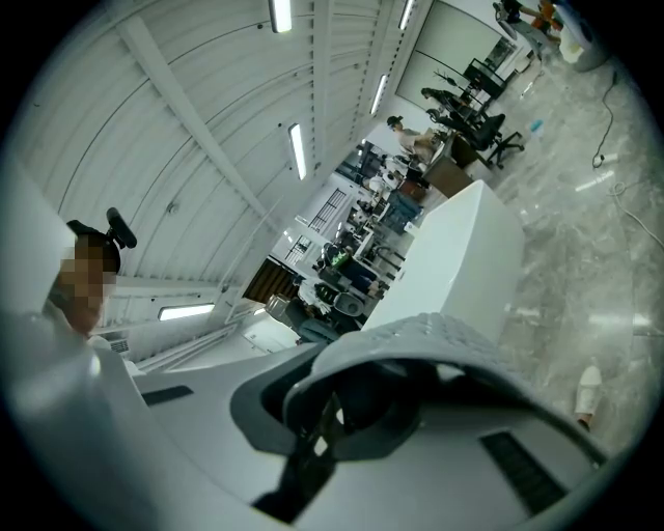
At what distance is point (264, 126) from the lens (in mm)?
1601

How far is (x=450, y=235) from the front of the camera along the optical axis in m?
0.842

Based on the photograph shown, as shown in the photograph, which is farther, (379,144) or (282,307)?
(379,144)

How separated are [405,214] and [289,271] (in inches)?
128.67

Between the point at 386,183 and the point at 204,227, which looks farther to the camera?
the point at 386,183

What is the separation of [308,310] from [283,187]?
2588mm

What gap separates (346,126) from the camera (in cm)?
334.9

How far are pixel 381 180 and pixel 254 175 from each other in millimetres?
2601

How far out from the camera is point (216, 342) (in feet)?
10.498

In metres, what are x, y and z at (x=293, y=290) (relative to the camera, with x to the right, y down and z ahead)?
(-1.125, 0.711, 4.101)

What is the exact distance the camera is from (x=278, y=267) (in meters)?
4.103

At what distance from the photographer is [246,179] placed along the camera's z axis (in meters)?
2.026

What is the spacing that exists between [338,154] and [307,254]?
3.205 m

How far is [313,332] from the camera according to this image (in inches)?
103.21

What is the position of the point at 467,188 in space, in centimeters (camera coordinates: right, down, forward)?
(99.3, -57.4, 89.2)

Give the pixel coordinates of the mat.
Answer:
(436, 337)

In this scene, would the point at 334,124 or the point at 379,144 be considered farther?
the point at 379,144

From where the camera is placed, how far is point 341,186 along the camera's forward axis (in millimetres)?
4661
